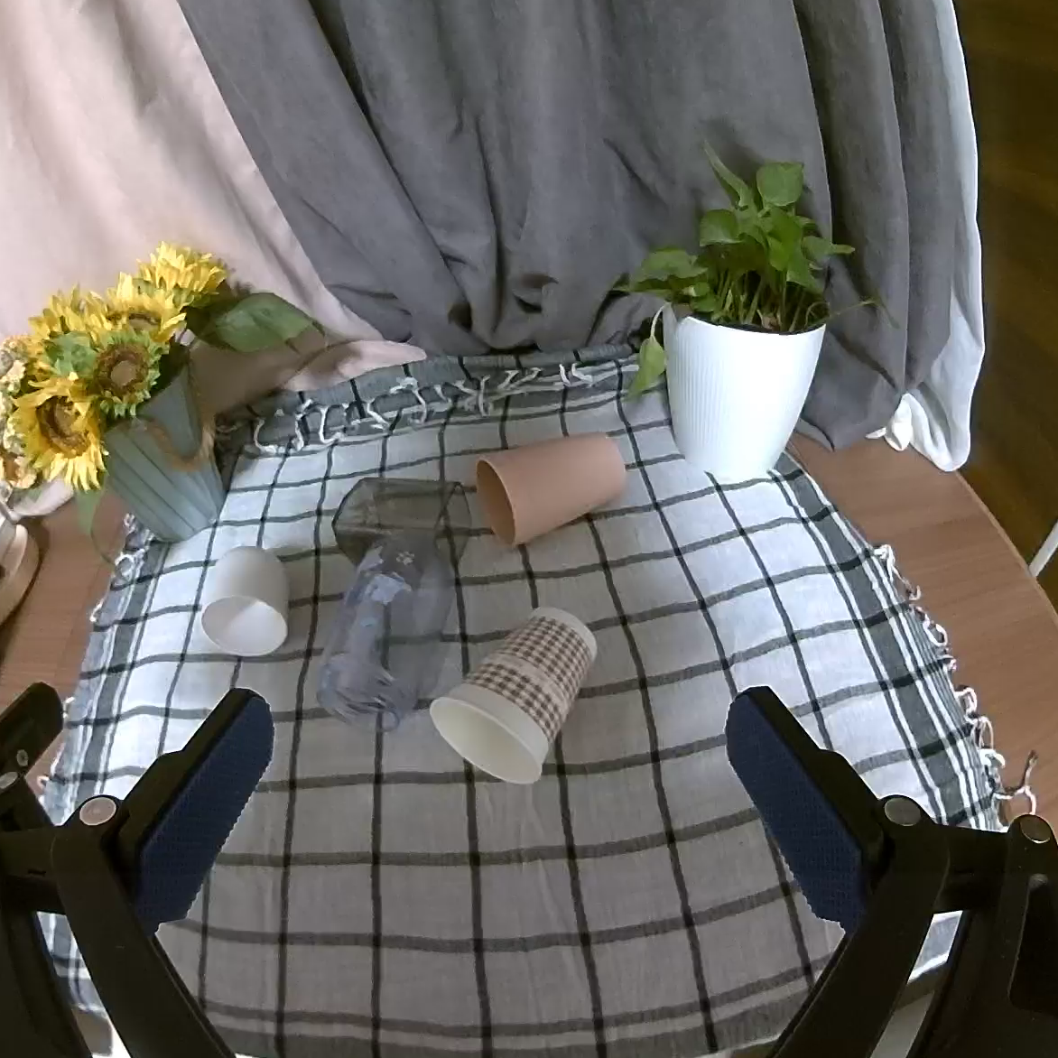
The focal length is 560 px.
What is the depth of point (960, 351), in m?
0.381
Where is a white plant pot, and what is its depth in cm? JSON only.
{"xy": [744, 401], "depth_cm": 40.3}
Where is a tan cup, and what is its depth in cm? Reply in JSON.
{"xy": [550, 487], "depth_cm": 41.5}
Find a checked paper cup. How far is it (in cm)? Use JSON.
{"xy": [518, 694], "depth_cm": 28.8}
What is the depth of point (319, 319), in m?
0.578
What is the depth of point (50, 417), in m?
0.321
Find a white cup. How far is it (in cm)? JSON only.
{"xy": [247, 604], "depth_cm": 37.0}
